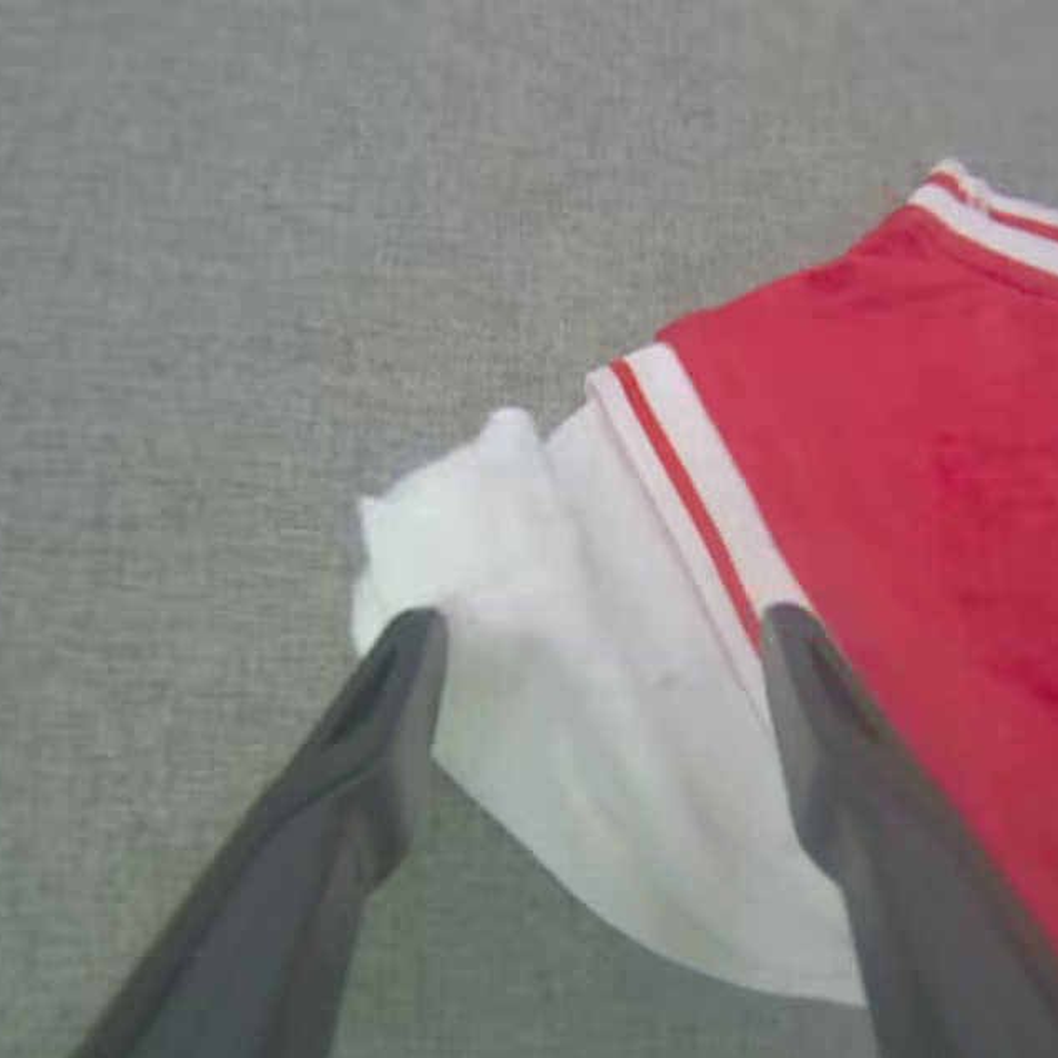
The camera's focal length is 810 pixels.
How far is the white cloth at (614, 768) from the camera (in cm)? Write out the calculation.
Real size: about 10.7 cm
Opposite edges: (440, 459), (735, 982)
Apparent size = sqrt((735 - 440)^2 + (982 - 459)^2) = 600 px
Distance from the camera = focal length * real size / apparent size = 810 * 10.7 / 600 = 14.4 cm
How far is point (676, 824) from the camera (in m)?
0.138
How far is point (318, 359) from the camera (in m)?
0.154
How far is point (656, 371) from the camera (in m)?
0.159
